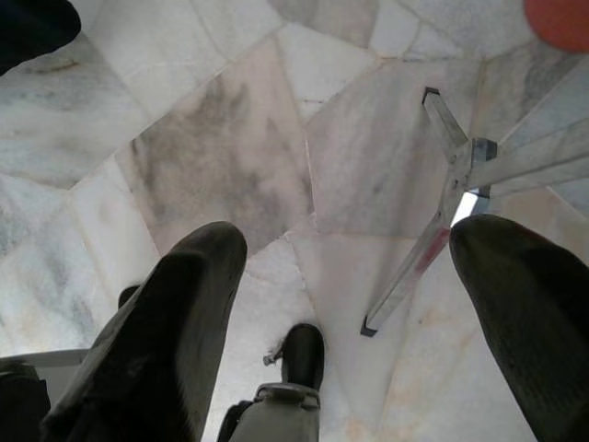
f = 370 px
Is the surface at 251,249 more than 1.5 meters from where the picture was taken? No
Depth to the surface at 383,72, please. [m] 0.658 meters
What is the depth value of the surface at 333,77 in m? 0.665 meters
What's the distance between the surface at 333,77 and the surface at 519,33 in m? 0.326 meters
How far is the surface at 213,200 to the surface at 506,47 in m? 0.575 meters
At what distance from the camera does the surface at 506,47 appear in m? 0.644 meters
